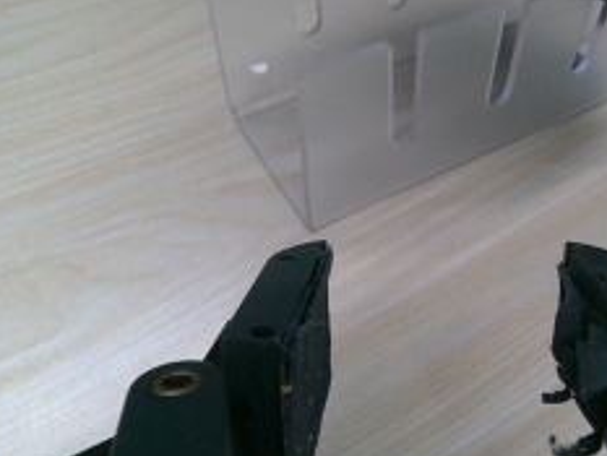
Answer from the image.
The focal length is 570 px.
* **depth at pixel (402, 139) (mm):** 190
* **pixel (259, 175) camera depth (mm):** 219
* **viewer distance to pixel (553, 188) (mm):** 206
* **which nearer pixel (175, 32) or pixel (160, 350):** pixel (160, 350)
* **est. distance pixel (553, 188) to pixel (160, 350) (mm):** 151
* **pixel (347, 282) distance from lens (mm):** 188
* **pixel (337, 282) distance from lens (mm):** 188
* **pixel (402, 139) to pixel (347, 282) dist (mm):** 51
